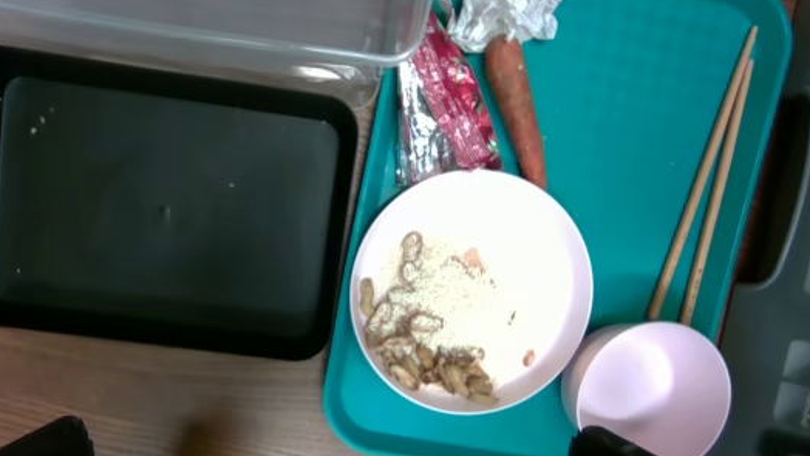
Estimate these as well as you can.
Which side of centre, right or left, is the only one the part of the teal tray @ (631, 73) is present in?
right
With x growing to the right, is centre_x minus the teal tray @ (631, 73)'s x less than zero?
yes
